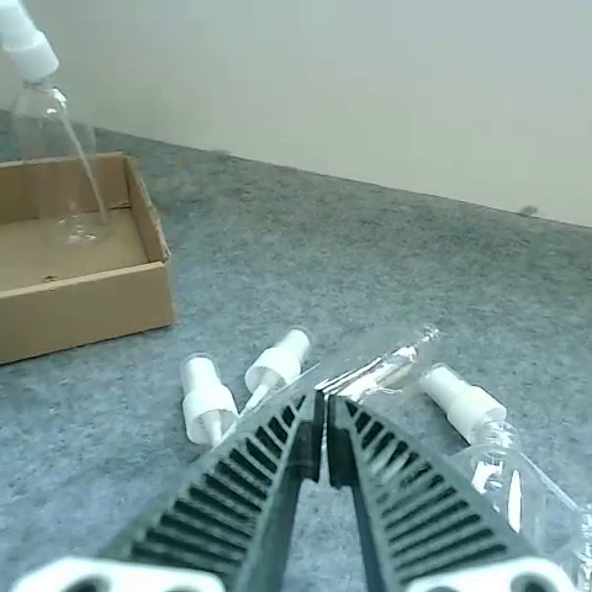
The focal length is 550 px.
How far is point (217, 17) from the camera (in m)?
0.435
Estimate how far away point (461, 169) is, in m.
0.448
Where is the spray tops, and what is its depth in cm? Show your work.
Pixel: (204, 398)
Endpoints: (182, 402), (233, 400)
Size in the image = √((233 - 182)² + (402 - 400)²) = 51 px
Physical size ≈ 2.2 cm
Distance from the camera = focal length × physical size / size in the image = 550 × 2.2 / 51 = 23.7 cm
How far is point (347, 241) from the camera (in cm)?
39.9
